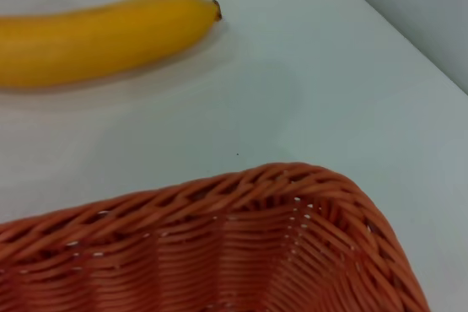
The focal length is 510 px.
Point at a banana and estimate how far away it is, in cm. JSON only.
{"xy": [89, 39], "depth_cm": 28.2}
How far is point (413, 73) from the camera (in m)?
0.349
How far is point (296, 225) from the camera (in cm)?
20.4
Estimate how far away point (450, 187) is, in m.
0.309
